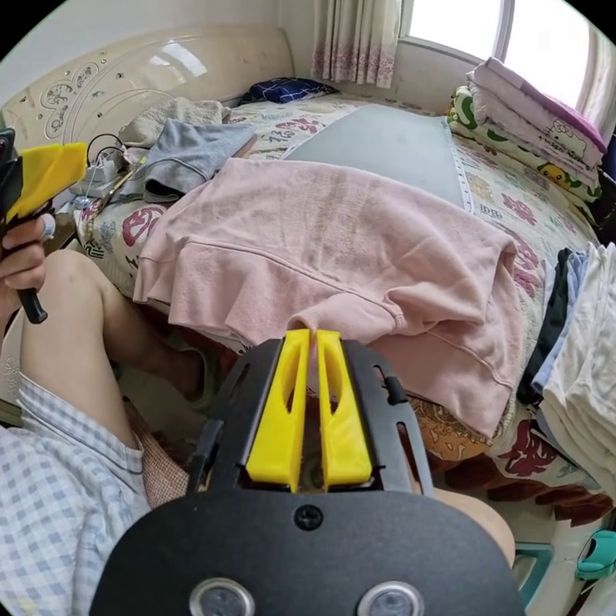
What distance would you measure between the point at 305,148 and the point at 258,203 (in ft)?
1.492

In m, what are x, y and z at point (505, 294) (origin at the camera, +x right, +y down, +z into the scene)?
(0.404, -0.042, 0.385)

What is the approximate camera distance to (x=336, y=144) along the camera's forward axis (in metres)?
0.739

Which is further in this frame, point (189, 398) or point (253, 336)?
point (189, 398)

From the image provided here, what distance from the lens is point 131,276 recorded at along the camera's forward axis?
1.761 ft

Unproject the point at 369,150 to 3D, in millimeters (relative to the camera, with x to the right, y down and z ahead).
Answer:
(205, -551, 713)

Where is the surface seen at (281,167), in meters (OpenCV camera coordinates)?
(-0.062, -0.333, 0.508)

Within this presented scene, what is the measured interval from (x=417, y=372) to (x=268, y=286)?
0.242 meters

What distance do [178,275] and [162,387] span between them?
717 mm

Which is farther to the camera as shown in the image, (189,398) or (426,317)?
(189,398)

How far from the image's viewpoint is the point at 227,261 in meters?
0.360

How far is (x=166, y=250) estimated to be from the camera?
1.358ft

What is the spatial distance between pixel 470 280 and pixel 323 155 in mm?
609

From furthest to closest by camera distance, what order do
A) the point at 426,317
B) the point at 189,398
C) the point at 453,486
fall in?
the point at 189,398 > the point at 453,486 > the point at 426,317

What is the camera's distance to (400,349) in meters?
0.308

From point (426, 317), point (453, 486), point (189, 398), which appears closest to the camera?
point (426, 317)

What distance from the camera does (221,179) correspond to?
50.9 centimetres

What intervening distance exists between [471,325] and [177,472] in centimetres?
60.9

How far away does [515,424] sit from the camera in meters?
0.274

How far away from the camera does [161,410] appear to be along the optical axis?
2.582 ft

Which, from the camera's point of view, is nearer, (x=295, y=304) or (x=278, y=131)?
(x=295, y=304)

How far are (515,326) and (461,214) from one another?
25.0 cm

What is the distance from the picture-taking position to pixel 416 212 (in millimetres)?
409
